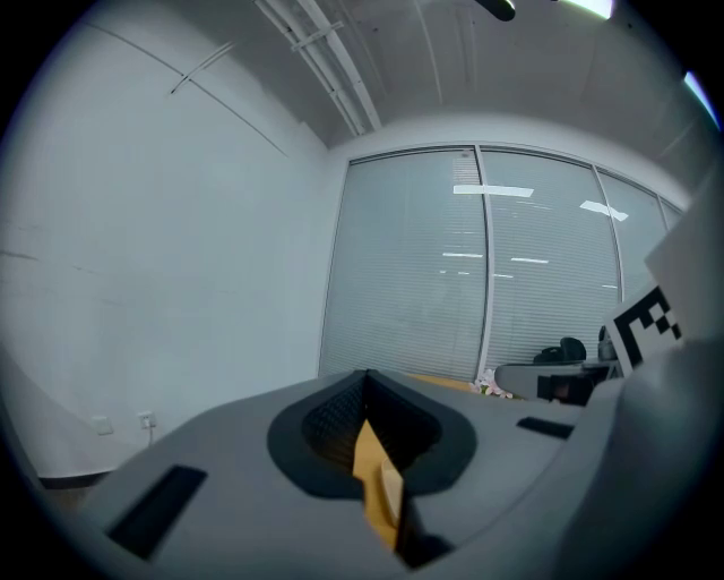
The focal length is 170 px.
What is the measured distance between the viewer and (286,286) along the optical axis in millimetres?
1096

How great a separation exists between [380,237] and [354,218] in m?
0.263

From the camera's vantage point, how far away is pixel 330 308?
46.21 inches

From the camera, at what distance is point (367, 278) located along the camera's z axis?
3.619 feet

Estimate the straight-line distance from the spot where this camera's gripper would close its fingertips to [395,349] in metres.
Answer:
0.948

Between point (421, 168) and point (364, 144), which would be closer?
point (421, 168)

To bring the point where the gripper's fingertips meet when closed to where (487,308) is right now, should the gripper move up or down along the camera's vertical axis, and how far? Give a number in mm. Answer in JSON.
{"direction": "down", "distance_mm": 44}

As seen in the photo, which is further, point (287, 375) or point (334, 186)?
point (334, 186)

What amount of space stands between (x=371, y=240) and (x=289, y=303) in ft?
2.321

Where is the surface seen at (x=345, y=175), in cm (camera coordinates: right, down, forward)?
(-14.8, -95.6, 124.3)

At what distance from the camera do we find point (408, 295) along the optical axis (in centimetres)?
99.9

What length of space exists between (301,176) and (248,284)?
2.930 feet

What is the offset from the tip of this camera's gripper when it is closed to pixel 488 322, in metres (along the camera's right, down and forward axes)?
(0.675, 0.118, 0.699)

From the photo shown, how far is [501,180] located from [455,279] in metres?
0.772

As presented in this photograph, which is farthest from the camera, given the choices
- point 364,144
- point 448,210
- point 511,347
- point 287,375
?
point 364,144

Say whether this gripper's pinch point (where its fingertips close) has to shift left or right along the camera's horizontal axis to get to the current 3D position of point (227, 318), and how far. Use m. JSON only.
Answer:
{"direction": "left", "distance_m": 0.727}

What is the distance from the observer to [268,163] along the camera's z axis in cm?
85.6

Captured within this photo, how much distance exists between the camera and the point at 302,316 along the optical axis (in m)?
1.163

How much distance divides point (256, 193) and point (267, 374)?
113.4 cm

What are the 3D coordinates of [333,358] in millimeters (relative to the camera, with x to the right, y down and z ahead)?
(-212, 469, 1129)

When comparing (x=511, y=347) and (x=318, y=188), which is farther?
(x=318, y=188)

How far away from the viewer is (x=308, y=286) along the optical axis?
1.214 m

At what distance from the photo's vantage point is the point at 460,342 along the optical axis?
0.867m

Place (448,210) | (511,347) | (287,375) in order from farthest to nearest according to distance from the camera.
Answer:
(287,375) → (448,210) → (511,347)

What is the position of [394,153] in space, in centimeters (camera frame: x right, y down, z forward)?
(23.9, -107.8, 111.4)

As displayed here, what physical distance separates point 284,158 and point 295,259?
74.1cm

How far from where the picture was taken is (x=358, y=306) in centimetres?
110.4
